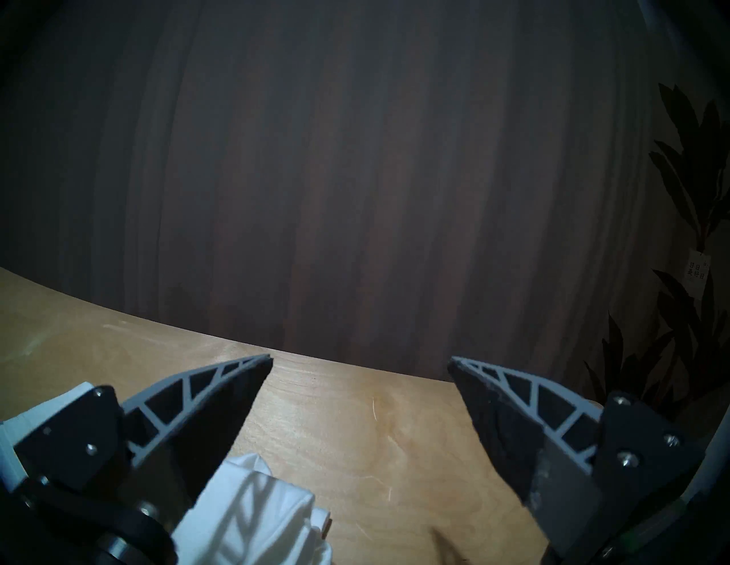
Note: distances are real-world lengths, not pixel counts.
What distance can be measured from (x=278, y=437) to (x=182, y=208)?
2.894 ft

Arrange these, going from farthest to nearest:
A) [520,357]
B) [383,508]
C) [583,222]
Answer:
[520,357] → [583,222] → [383,508]

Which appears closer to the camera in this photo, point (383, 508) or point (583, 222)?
point (383, 508)

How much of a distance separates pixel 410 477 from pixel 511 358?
814 mm

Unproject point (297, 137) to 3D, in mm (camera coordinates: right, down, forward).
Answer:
(-183, -415, 775)

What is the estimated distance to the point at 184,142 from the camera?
0.80 m

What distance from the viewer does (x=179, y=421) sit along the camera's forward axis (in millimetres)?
61

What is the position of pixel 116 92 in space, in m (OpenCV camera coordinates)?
(-0.886, -0.682, 0.769)

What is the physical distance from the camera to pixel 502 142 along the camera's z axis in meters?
0.74

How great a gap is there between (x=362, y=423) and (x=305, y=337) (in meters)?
0.68

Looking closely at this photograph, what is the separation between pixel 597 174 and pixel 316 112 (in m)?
0.87

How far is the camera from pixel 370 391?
0.32m

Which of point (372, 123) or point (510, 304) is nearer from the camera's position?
point (372, 123)

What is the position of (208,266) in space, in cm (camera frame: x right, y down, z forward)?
(-50.2, -4.7, 88.2)

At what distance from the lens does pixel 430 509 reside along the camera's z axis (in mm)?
183

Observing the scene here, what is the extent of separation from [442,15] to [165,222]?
3.546ft

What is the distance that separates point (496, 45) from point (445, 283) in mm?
729

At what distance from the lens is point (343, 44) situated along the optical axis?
711 mm

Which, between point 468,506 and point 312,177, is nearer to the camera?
point 468,506

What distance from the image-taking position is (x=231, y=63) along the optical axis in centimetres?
73.9

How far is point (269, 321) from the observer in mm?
910

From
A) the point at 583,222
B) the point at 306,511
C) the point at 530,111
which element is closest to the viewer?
the point at 306,511

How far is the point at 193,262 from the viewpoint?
884mm
